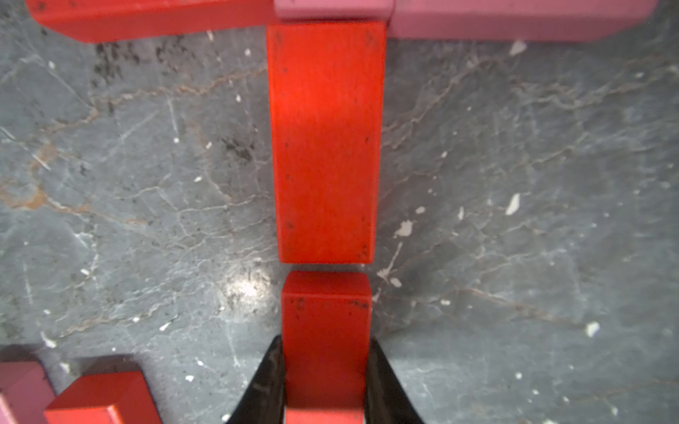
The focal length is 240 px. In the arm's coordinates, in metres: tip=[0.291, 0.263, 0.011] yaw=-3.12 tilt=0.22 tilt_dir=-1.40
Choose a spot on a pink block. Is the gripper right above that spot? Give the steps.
Pink block: pixel (460, 19)
Spot straight below the gripper: (328, 348)
Offset right in the picture ≈ 0.033 m
Offset up in the picture ≈ 0.102 m
Picture right, in the arm's axes = (cos(yaw), sin(yaw)) = (cos(-3.12), sin(-3.12)) = (-1.000, -0.022)
Picture up, in the arm's axes = (-sin(yaw), cos(yaw)) = (0.022, -1.000)
Move = offset right × picture right + offset up × picture up = 0.033 × (-1.000, -0.022) + 0.102 × (0.022, -1.000) = (-0.031, -0.103) m
New position = tip + move = (0.291, 0.263) + (-0.031, -0.103) = (0.260, 0.160) m
Distance to move = √((-0.031)² + (-0.103)²) = 0.108 m
Lined up (within 0.02 m)? 0.108 ≥ 0.02, so no
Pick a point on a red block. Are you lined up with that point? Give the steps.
Red block: pixel (326, 59)
Spot straight below the gripper: (328, 348)
Offset right in the picture ≈ -0.001 m
Offset up in the picture ≈ 0.093 m
Picture right, in the arm's axes = (cos(yaw), sin(yaw)) = (cos(-3.12), sin(-3.12)) = (-1.000, -0.022)
Picture up, in the arm's axes = (-sin(yaw), cos(yaw)) = (0.022, -1.000)
Move = offset right × picture right + offset up × picture up = -0.001 × (-1.000, -0.022) + 0.093 × (0.022, -1.000) = (0.003, -0.093) m
New position = tip + move = (0.291, 0.263) + (0.003, -0.093) = (0.294, 0.170) m
Distance to move = √(0.003² + (-0.093)²) = 0.093 m
Lined up (within 0.02 m)? 0.093 ≥ 0.02, so no
